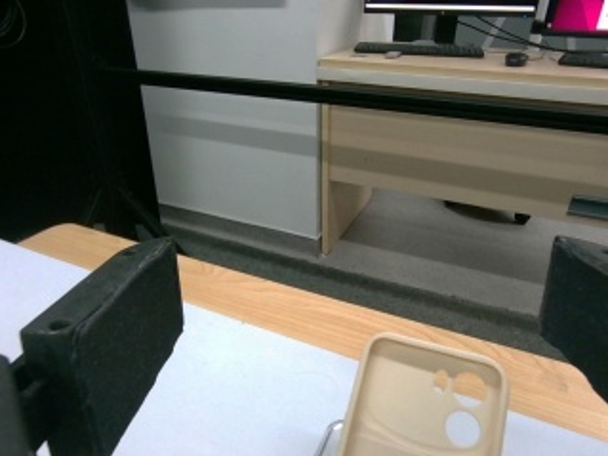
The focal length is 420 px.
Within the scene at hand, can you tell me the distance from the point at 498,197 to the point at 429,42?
74.1 cm

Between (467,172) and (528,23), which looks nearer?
(467,172)

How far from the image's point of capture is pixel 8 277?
502 mm

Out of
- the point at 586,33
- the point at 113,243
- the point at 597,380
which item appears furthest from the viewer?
the point at 586,33

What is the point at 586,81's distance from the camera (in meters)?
1.03

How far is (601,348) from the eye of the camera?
75mm

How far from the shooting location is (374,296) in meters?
1.46

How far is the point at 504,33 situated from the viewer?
1.51 meters

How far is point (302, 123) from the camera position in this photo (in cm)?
144.5

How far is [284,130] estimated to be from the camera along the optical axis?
4.880ft

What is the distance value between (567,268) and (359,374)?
174 millimetres

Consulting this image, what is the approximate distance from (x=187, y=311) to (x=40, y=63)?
50.72 inches

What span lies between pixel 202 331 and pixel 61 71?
1.32 m

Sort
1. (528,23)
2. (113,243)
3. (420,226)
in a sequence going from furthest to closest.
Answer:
1. (420,226)
2. (528,23)
3. (113,243)

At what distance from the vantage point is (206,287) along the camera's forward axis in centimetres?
51.1

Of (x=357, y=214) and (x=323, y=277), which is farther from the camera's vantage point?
(x=357, y=214)

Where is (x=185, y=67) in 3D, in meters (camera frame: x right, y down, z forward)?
(-0.430, -0.586, 1.533)

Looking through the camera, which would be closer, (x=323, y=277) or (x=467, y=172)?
(x=467, y=172)

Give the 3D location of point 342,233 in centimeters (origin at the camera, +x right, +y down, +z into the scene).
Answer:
(17.0, 2.5, 181.8)

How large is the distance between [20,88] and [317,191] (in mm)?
1005

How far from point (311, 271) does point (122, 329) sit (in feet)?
5.03

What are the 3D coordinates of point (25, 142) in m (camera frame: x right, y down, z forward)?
(-0.897, -0.277, 1.373)

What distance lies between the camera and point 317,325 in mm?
447
